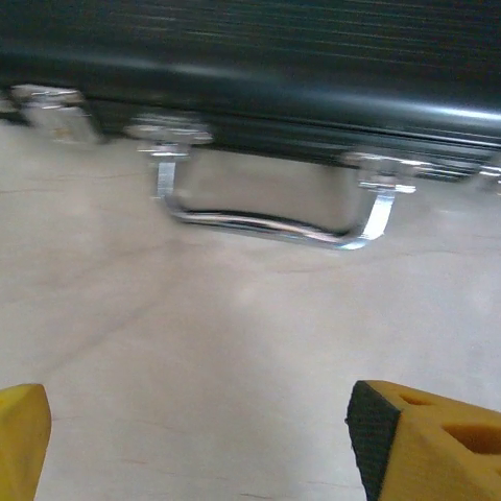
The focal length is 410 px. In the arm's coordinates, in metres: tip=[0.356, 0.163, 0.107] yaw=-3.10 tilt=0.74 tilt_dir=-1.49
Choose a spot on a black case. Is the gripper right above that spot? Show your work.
Black case: at (282, 63)
Spot straight below the gripper: (208, 389)
Offset right in the picture ~ 0.031 m
Offset up in the picture ~ 0.114 m
Picture right, in the arm's axes = (cos(yaw), sin(yaw)) = (cos(-3.10), sin(-3.10)) = (-0.999, -0.042)
Picture up, in the arm's axes = (-sin(yaw), cos(yaw)) = (0.042, -0.999)
Move = offset right * picture right + offset up * picture up = 0.031 * (-0.999, -0.042) + 0.114 * (0.042, -0.999) = (-0.026, -0.115) m
Goal = tip + move = (0.356, 0.163) + (-0.026, -0.115) = (0.330, 0.048) m
Length of the move = sqrt((-0.026)**2 + (-0.115)**2) = 0.118 m
Lined up (within 0.02 m)? 0.118 >= 0.02, so no
